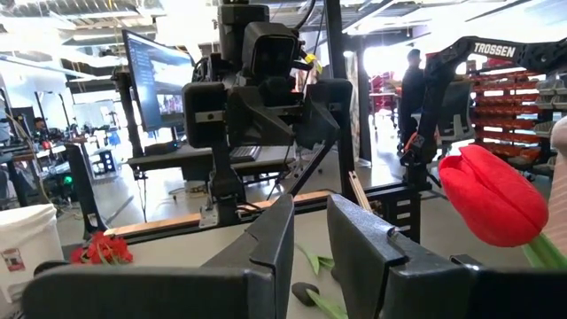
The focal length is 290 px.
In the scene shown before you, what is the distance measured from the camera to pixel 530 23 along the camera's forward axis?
4.423 metres

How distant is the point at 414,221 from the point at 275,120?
819mm

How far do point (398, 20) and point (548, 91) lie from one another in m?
3.053

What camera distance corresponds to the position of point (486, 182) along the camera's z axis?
0.120 m

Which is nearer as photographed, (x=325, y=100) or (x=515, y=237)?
(x=515, y=237)

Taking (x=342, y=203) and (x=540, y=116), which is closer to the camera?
(x=342, y=203)

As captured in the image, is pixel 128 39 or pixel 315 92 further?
pixel 128 39

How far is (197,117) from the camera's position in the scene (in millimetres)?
276

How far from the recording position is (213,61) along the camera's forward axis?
384 mm

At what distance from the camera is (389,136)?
189.44 inches

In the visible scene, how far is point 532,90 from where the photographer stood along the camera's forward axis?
3.101 meters

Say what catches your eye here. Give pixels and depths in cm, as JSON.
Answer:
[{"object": "red tulip", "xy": [493, 195], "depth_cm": 11.9}]

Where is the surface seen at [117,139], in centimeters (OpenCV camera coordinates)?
(-292.7, -39.7, 495.8)

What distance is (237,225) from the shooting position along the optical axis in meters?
0.793

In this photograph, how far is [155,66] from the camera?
136.5 cm

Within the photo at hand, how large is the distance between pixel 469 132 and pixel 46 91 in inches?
230.34

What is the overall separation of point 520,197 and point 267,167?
1.176 m

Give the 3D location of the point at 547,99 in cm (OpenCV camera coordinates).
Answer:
(269.2, -64.4, 291.8)
